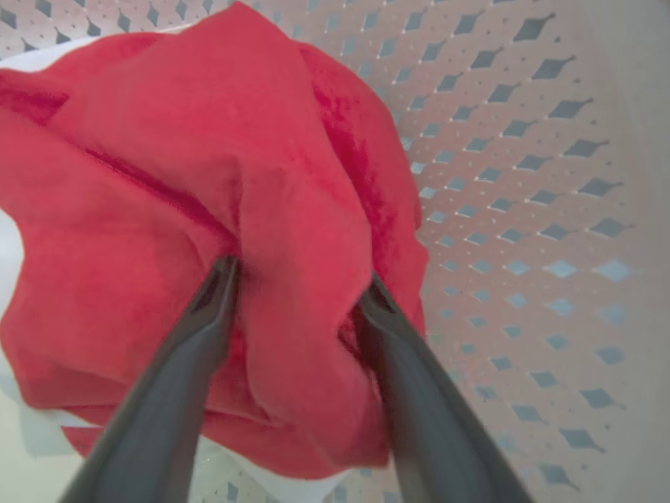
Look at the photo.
1. distance the spot at pixel (664,344) and the spot at pixel (617,330)
Answer in inches. Number only.
0.4
2. I need to know which is nearer the camera, the spot at pixel (454,279) or the spot at pixel (617,330).
spot at pixel (617,330)
3. How far off is the spot at pixel (454,279) from the spot at pixel (372,52) (inches)? Number only.
3.4
4. Report the depth value at the spot at pixel (496,98). Answer in inches. Number only.
3.8
5. Camera distance of the spot at pixel (372,52) (inches)? Number only.
4.6
6. The spot at pixel (229,471) from the spot at pixel (480,370), distance (inches)? Number only.
4.1
